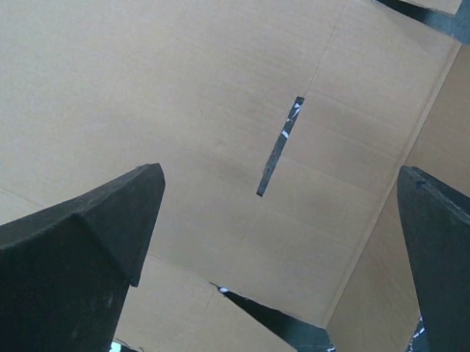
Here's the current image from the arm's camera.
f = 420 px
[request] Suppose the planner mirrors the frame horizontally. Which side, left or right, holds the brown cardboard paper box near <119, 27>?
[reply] Right.
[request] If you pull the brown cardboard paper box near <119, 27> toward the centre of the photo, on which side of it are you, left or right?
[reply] Right.
